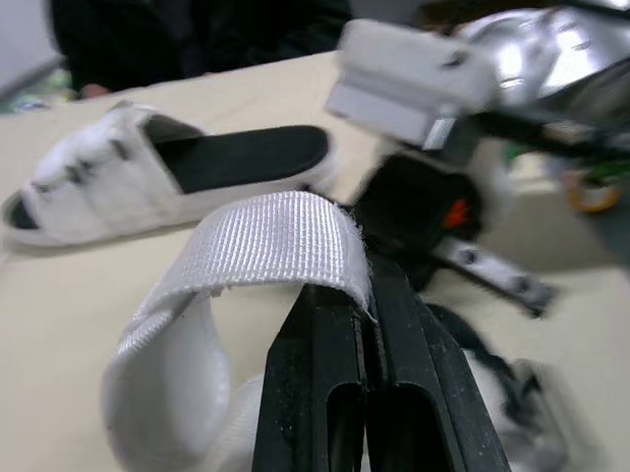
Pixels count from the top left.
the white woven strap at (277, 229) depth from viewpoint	72 mm
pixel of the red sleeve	not in view
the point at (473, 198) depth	162 mm
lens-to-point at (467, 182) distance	157 mm
